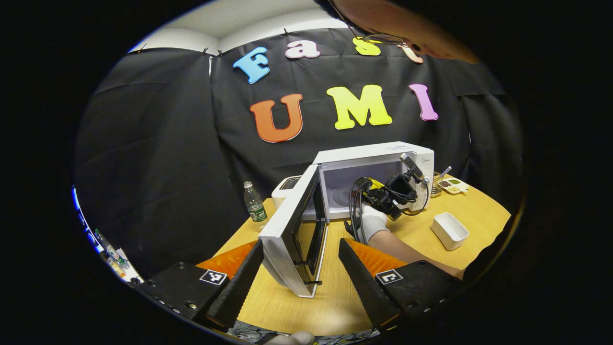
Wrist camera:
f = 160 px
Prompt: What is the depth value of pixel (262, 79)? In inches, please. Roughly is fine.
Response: approx. 29 in

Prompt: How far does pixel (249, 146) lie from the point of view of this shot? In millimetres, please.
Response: approx. 818 mm

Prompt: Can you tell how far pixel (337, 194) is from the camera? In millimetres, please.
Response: approx. 631 mm

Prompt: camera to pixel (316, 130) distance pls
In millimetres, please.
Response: approx. 786 mm

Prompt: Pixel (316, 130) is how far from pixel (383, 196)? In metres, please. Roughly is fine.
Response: approx. 0.59 m

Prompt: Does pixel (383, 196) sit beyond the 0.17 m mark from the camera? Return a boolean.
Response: true

